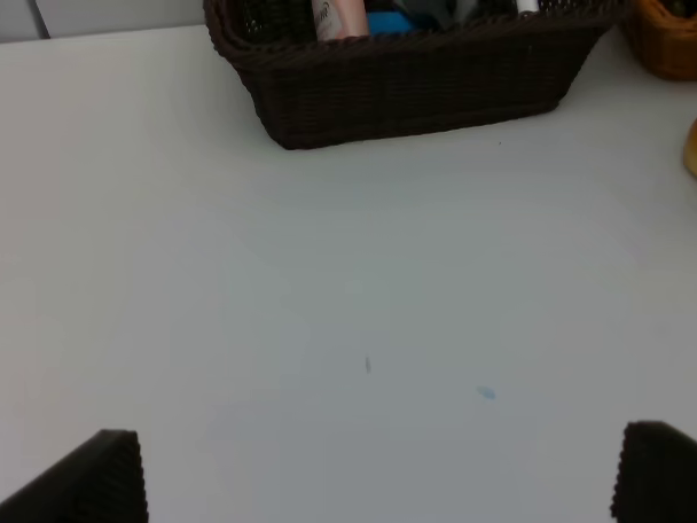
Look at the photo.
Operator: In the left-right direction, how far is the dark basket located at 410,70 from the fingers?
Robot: right 3.5 cm
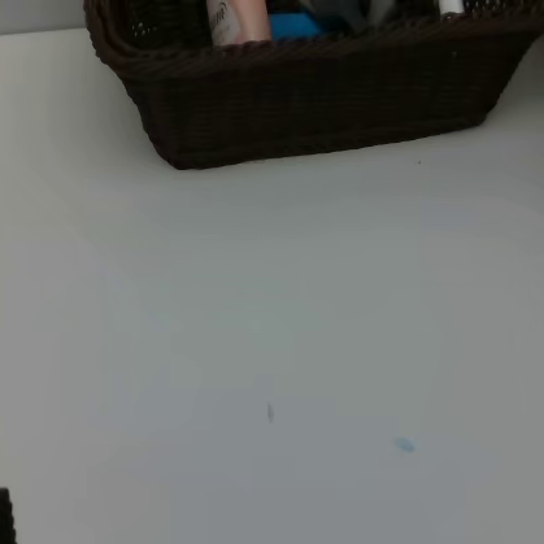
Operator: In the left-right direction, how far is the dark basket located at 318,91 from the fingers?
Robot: right 3.6 cm
